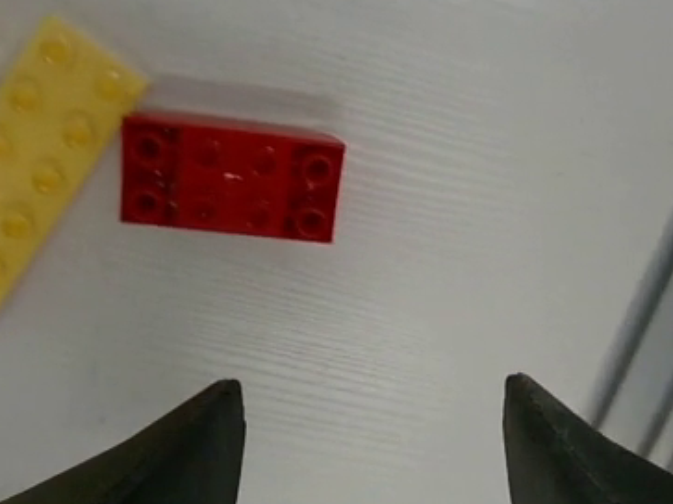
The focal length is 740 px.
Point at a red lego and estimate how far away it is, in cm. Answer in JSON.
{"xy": [199, 173], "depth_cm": 21.1}
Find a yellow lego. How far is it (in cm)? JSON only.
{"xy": [38, 138], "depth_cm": 20.5}
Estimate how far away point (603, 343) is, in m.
0.281
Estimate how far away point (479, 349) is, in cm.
27.2
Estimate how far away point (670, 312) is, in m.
0.283
